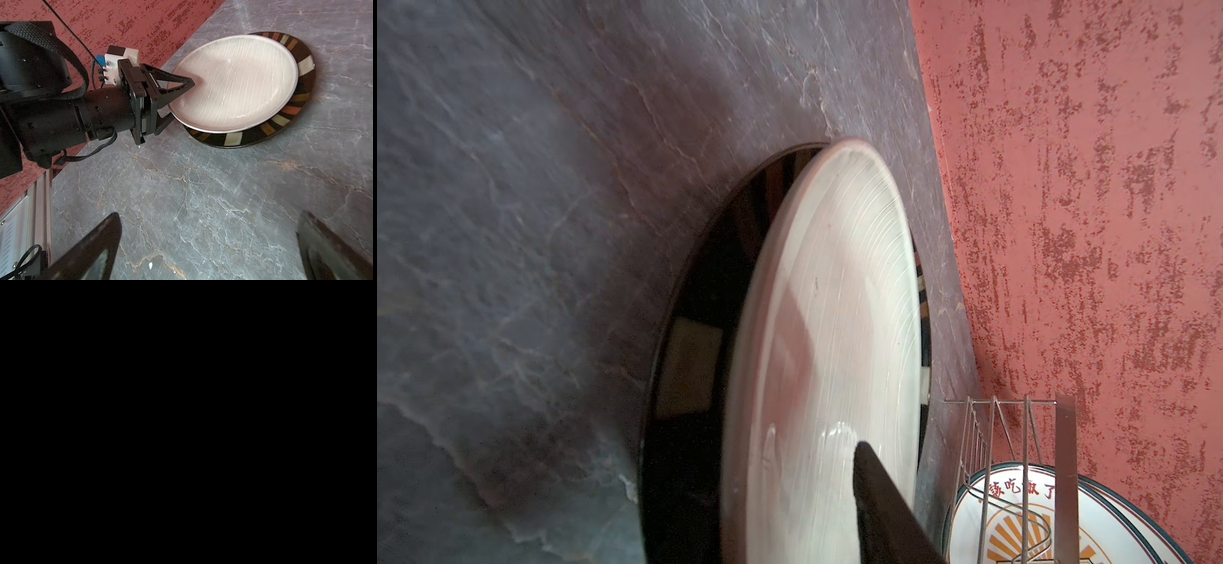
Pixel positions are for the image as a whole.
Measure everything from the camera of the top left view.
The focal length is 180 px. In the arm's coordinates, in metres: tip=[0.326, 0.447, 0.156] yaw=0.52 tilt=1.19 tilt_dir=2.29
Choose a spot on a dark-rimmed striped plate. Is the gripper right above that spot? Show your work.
Dark-rimmed striped plate: pixel (281, 122)
Where the gripper would land: (261, 249)
Error right in the image ≈ 0.055 m
Error up in the image ≈ 0.123 m
Image right, in the arm's axes = (cos(yaw), sin(yaw)) = (cos(0.52), sin(0.52)) = (0.868, 0.497)
Image up, in the arm's axes = (-sin(yaw), cos(yaw)) = (-0.497, 0.868)
Move = error right · image right + error up · image up = 0.055 · (0.868, 0.497) + 0.123 · (-0.497, 0.868) = (-0.013, 0.134) m
Target = tip + move = (0.326, 0.447) + (-0.013, 0.134) = (0.313, 0.581) m
Length of the move = √((-0.013)² + 0.134²) = 0.135 m
Lined up (within 0.02 m)? 0.135 ≥ 0.02, so no
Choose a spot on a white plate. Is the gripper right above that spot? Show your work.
White plate: pixel (237, 82)
Where the gripper would land: (261, 249)
Error right in the image ≈ 0.008 m, after correcting for the viewing angle (in raw pixels, the point is left of the landing spot)
Error up in the image ≈ 0.220 m
Image right, in the arm's axes = (cos(yaw), sin(yaw)) = (cos(0.52), sin(0.52)) = (0.868, 0.497)
Image up, in the arm's axes = (-sin(yaw), cos(yaw)) = (-0.497, 0.868)
Move = error right · image right + error up · image up = 0.008 · (0.868, 0.497) + 0.220 · (-0.497, 0.868) = (-0.102, 0.195) m
Target = tip + move = (0.326, 0.447) + (-0.102, 0.195) = (0.224, 0.642) m
Length of the move = √((-0.102)² + 0.195²) = 0.220 m
Lined up (within 0.02 m)? 0.220 ≥ 0.02, so no
